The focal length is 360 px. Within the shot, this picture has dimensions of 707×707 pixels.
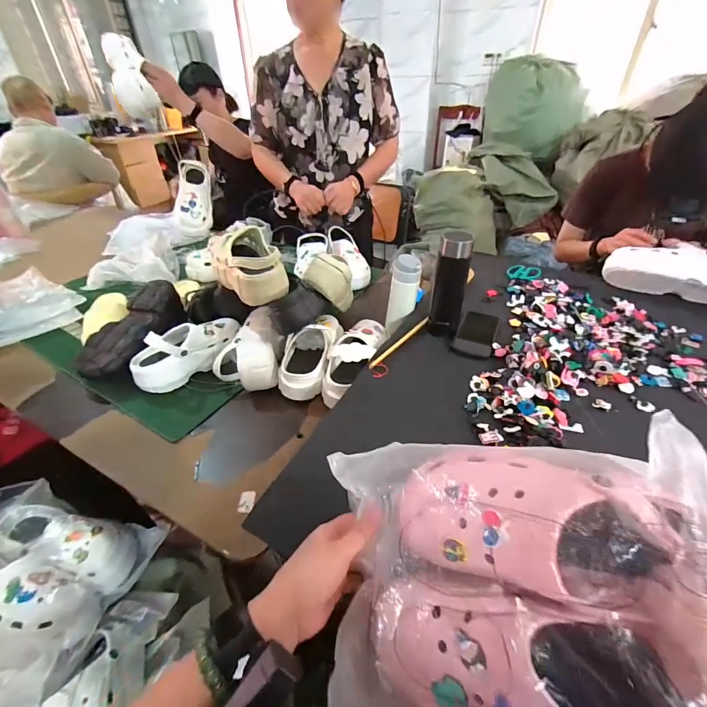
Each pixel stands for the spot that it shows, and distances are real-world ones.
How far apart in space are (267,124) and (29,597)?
50.03 inches

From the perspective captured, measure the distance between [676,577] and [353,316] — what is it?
3.335ft

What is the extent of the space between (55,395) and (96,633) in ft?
1.64

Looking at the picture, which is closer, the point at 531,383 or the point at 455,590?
the point at 455,590

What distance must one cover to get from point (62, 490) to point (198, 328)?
46.4 cm

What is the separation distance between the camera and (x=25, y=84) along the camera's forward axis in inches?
67.75

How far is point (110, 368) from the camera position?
0.76 metres

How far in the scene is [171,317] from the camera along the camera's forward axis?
868 millimetres

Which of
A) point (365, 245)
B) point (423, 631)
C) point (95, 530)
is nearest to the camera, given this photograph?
point (423, 631)

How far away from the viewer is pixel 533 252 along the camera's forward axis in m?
2.26

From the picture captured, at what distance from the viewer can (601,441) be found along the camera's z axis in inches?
21.62

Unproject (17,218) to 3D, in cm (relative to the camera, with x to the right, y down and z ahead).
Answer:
(-132.1, -53.0, 142.1)

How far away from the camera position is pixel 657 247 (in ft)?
2.73

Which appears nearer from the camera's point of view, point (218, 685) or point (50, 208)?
point (218, 685)

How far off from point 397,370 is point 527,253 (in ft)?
6.48

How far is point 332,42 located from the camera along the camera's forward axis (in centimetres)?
104.5

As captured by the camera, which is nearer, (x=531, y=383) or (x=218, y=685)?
(x=218, y=685)

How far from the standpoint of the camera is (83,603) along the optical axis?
0.62 metres

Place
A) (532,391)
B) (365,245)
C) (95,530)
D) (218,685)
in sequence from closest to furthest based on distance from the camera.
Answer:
(218,685) < (532,391) < (95,530) < (365,245)

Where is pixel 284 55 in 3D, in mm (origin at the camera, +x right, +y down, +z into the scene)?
(-205, -883, 1072)

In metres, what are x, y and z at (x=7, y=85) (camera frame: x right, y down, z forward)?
(-1.572, -1.220, 1.645)

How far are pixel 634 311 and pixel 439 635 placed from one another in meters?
0.83

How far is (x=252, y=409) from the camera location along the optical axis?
0.75 meters
